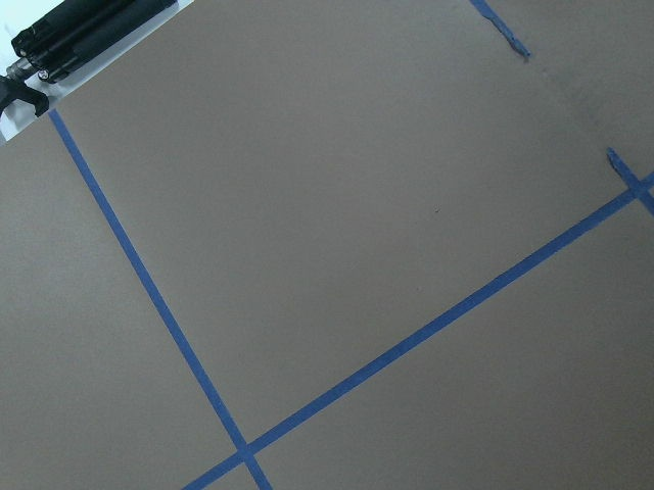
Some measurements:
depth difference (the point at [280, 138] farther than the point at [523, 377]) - 6 centimetres
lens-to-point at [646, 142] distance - 40 centimetres
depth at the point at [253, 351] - 43 centimetres
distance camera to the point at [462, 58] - 43 centimetres
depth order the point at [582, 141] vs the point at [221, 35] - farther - the point at [221, 35]
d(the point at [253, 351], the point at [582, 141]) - 34 centimetres
